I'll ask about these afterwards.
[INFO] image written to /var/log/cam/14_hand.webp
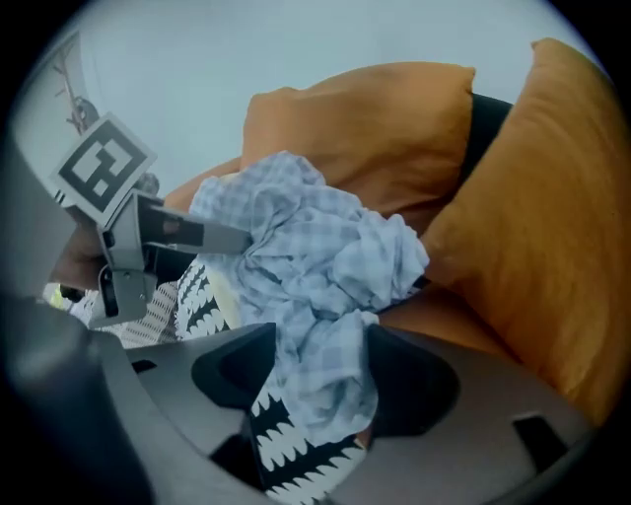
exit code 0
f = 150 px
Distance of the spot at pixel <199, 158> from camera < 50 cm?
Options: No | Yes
No

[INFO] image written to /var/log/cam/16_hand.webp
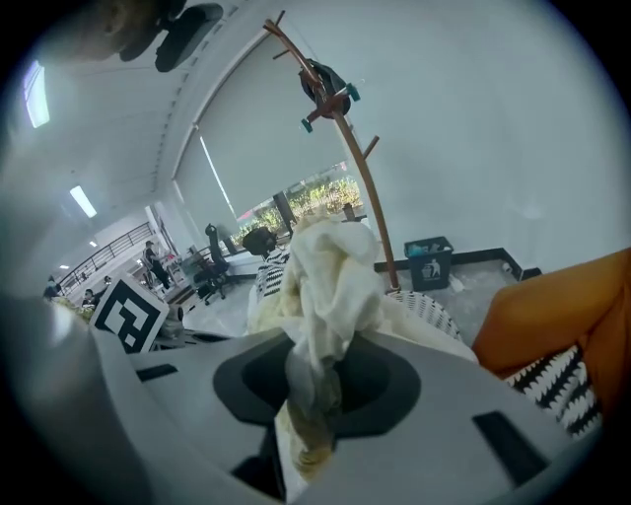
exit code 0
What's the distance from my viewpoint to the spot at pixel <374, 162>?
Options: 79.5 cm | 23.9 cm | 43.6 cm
79.5 cm

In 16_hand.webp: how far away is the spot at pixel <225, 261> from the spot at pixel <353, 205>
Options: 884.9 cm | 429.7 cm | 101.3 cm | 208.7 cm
208.7 cm

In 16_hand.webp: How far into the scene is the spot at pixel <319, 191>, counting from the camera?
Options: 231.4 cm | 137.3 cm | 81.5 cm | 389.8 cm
137.3 cm

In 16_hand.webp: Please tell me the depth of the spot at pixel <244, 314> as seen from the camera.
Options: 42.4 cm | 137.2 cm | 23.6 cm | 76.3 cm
137.2 cm

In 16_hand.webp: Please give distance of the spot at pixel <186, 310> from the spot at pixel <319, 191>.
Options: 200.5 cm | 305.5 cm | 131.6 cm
305.5 cm

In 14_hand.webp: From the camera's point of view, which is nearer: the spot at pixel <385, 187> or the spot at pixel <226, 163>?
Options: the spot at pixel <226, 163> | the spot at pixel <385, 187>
the spot at pixel <385, 187>

